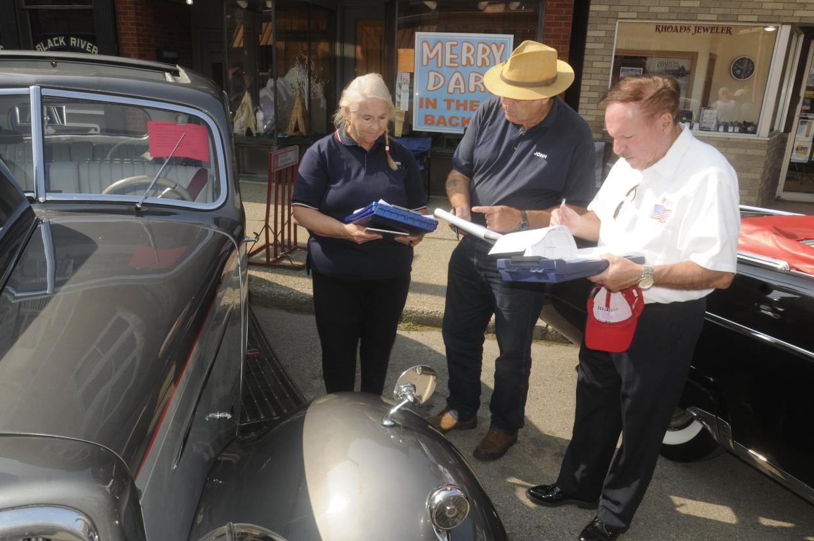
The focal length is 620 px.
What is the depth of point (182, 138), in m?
2.81
